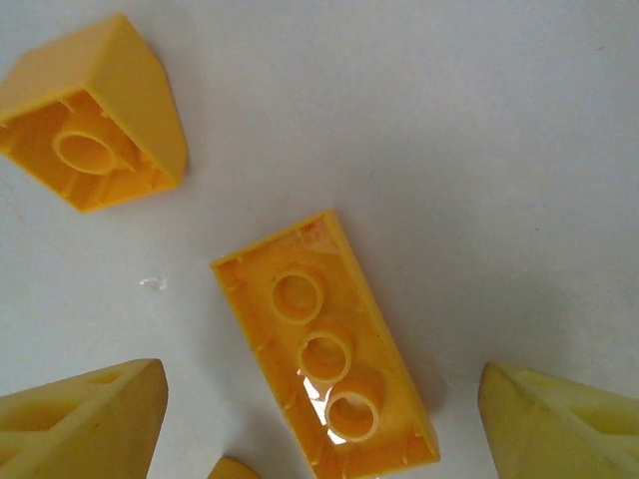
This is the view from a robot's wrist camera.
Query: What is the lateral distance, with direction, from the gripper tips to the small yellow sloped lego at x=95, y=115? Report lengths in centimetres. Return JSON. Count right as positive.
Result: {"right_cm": -5.0}
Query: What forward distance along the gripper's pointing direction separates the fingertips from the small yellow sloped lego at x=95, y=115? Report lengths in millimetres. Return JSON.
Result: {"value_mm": 18}
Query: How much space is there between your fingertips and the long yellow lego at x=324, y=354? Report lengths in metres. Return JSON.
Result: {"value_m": 0.006}
